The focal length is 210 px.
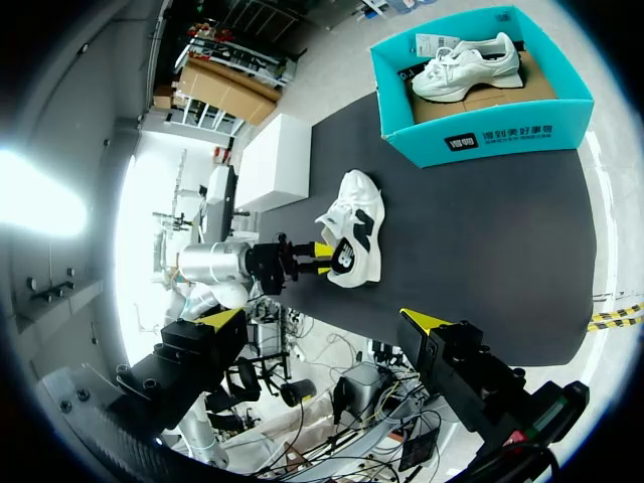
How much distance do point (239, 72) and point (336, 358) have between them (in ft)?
12.966

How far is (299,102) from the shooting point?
241.8 centimetres

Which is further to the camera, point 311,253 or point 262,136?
point 262,136

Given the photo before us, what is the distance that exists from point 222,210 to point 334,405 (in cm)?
166.4

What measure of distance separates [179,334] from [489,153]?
0.478 m

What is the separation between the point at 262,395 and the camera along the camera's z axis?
99.12 inches

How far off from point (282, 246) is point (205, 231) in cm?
218.0

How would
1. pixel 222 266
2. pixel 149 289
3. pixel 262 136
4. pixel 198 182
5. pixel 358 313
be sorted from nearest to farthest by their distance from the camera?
pixel 222 266 < pixel 358 313 < pixel 262 136 < pixel 149 289 < pixel 198 182

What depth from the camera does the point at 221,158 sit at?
14.905ft

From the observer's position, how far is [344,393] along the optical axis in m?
1.001

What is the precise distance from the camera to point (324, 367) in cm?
165.2

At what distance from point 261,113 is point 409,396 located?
4083mm

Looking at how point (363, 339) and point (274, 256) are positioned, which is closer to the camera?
point (274, 256)

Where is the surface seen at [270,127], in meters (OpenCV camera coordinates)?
(-0.207, -0.425, 0.726)

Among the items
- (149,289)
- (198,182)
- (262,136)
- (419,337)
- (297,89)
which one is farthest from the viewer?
(198,182)

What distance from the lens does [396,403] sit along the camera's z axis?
918 mm

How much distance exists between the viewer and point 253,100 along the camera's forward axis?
2.786 meters

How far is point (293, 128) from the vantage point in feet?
2.271

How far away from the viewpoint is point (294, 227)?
0.782m

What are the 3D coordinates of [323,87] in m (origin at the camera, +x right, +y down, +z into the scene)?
(-0.005, -1.765, 2.052)

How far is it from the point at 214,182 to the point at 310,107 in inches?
56.74

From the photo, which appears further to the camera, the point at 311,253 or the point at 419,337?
the point at 311,253

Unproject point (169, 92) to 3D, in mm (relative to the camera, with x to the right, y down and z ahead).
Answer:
(-3218, -3031, 2749)
